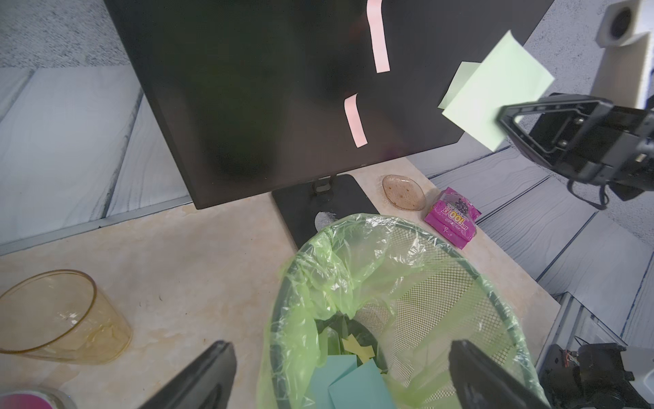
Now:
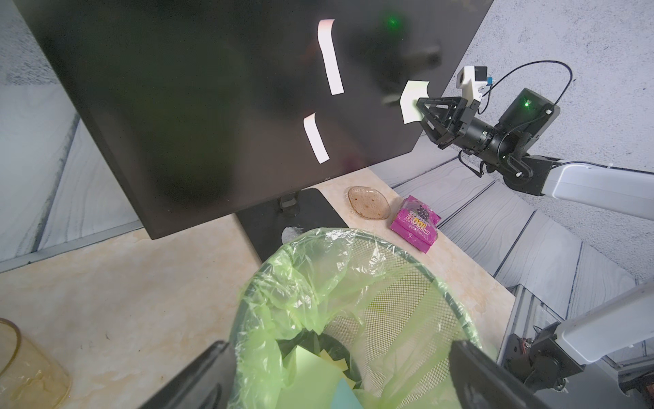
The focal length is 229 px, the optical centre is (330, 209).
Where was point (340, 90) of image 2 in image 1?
[386, 68]
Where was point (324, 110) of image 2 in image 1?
[367, 93]
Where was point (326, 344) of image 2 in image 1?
[354, 329]
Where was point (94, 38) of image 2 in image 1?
[163, 19]
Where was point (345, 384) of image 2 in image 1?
[374, 369]
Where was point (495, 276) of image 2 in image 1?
[538, 281]
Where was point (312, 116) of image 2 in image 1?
[353, 96]
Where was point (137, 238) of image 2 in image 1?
[185, 212]
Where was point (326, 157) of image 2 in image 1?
[364, 142]
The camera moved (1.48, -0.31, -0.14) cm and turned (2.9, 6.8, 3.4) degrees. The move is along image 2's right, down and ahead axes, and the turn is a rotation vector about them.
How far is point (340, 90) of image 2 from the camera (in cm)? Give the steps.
In image 1: (386, 68)
Lens distortion: small, but non-square pixels can throw off triangulation
Depth ≈ 32.5 cm
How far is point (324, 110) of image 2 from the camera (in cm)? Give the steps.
In image 1: (367, 93)
Lens distortion: small, but non-square pixels can throw off triangulation
Depth ≈ 33.3 cm
